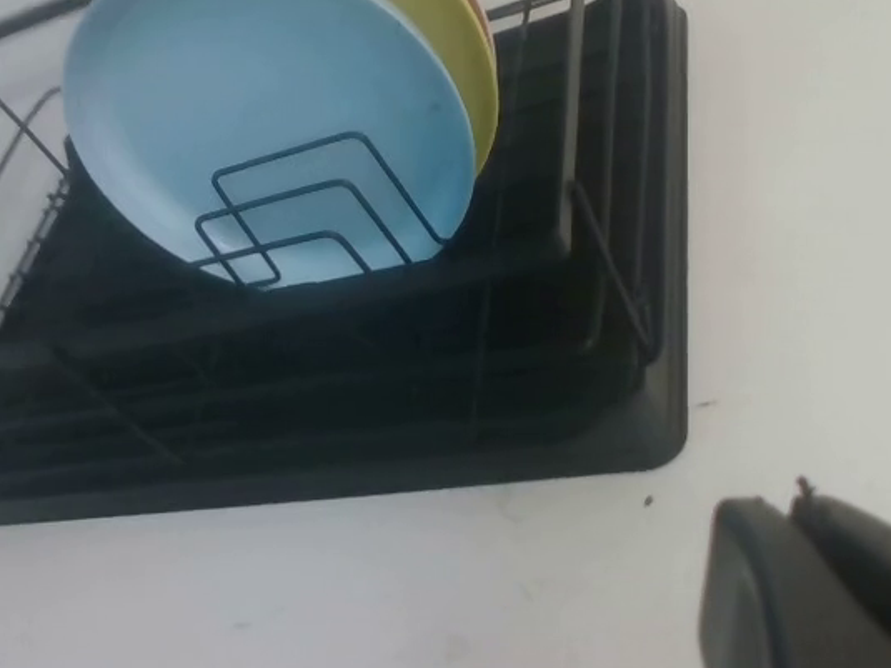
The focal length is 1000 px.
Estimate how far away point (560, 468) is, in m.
0.412
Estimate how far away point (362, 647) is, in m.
0.408
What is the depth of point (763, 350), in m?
0.410
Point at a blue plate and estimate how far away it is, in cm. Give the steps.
Location: (204, 70)
Edge pixels: (69, 127), (468, 127)
Apparent size = 468 - 69 = 399 px
Physical size ≈ 18.5 cm
Distance from the camera = focal length × physical size / apparent size = 1000 × 18.5 / 399 = 46.4 cm
